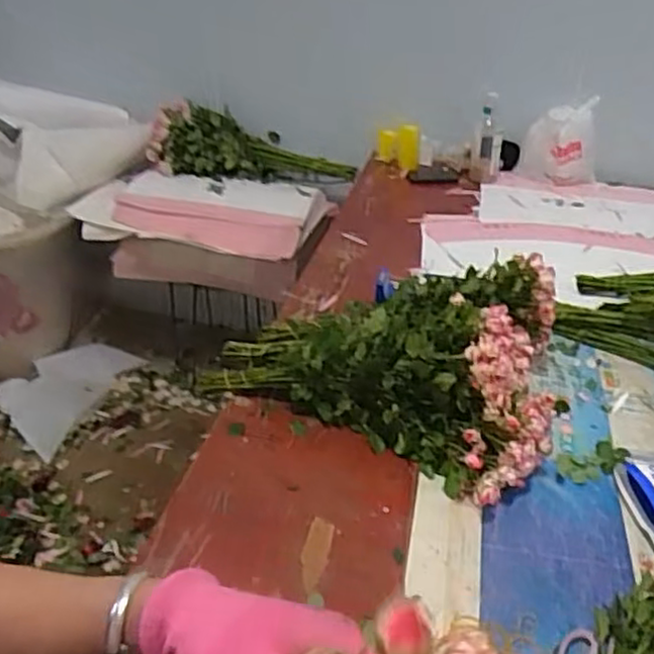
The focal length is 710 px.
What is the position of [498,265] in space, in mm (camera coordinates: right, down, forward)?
(291, -103, 1177)

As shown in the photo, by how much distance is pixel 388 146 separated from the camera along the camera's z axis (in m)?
2.03

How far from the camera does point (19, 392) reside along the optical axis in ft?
7.16

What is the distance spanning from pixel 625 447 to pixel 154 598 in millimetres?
892

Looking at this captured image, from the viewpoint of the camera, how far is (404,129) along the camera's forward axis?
6.497ft

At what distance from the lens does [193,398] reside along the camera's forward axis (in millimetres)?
2240

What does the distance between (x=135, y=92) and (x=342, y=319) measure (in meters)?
1.33

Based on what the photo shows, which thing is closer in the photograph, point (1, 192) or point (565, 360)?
point (565, 360)

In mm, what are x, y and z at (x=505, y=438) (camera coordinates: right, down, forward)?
(247, 154, 948)

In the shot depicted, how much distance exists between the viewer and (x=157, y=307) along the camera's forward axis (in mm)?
2535

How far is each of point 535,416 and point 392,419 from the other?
20.5 centimetres

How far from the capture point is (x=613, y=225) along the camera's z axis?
1.77 m

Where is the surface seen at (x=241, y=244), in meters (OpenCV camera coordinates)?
(-0.220, -0.215, 1.924)

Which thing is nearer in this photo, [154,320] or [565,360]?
[565,360]

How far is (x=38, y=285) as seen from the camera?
227.6 centimetres

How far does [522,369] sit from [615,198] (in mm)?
1011

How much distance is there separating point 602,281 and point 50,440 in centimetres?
156.4

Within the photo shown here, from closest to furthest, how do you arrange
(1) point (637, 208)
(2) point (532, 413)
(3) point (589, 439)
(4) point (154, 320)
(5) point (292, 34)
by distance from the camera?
(2) point (532, 413)
(3) point (589, 439)
(1) point (637, 208)
(5) point (292, 34)
(4) point (154, 320)

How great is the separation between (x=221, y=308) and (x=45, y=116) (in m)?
0.77

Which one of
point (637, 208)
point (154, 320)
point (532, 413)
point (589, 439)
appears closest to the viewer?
point (532, 413)

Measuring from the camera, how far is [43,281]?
2.30m

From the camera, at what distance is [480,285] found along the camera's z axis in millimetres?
1170
